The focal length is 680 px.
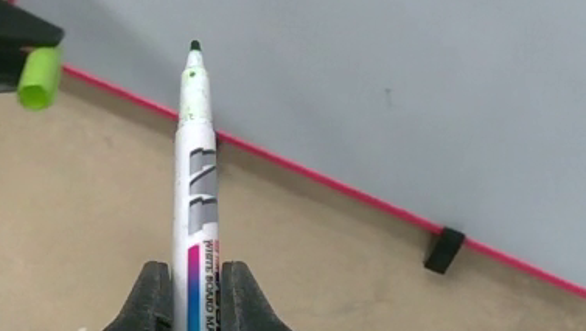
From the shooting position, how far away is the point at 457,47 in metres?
0.352

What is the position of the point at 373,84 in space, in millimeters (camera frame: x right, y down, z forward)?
(42, -43, 374)

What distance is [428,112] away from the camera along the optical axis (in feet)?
1.227

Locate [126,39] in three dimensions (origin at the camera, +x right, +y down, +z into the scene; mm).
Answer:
(-100, -75, 400)

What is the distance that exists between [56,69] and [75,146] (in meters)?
0.209

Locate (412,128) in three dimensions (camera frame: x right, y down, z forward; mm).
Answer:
(63, -20, 381)

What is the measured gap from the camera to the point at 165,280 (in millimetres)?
125

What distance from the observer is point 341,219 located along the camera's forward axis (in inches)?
17.24

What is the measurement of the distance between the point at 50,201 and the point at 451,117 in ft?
0.826

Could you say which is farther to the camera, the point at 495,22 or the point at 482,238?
the point at 482,238

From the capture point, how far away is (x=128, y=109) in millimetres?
448

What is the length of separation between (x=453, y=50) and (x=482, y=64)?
0.053 ft

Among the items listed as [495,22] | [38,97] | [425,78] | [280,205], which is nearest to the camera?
[38,97]

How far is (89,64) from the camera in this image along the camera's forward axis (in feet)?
1.368

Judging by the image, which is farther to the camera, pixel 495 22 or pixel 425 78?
pixel 425 78

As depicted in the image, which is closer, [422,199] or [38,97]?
[38,97]

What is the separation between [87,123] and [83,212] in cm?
6.1

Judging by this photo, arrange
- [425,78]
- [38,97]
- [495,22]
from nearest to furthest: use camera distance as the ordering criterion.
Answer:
[38,97], [495,22], [425,78]

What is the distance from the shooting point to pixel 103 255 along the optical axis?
41.9 centimetres

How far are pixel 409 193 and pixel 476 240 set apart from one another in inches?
1.88

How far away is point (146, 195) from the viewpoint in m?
0.433

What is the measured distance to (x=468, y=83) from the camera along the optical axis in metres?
0.359

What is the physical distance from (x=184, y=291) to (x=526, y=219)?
308 millimetres
